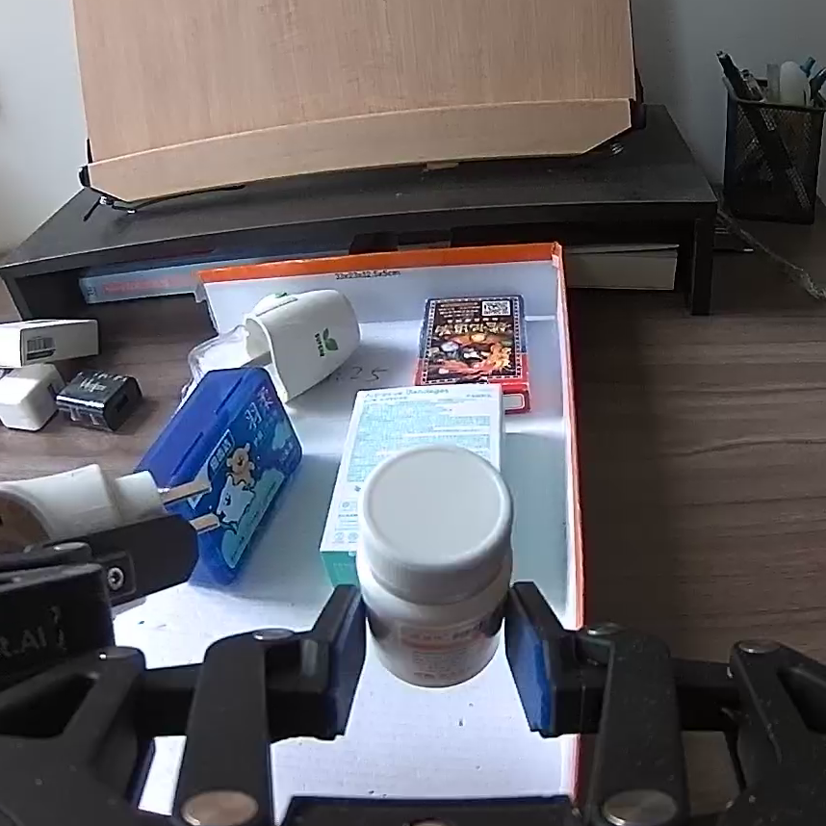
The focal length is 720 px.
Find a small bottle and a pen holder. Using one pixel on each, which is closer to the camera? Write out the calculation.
Small bottle: pixel (433, 555), depth ≈ 11.2 cm
Pen holder: pixel (770, 139), depth ≈ 45.5 cm
Compare the depths: 11.2 < 45.5
Closer to the camera: small bottle
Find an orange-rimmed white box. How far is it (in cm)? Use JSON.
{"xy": [412, 742], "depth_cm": 23.9}
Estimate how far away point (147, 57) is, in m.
0.43
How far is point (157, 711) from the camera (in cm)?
8.4
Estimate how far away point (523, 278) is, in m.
0.41
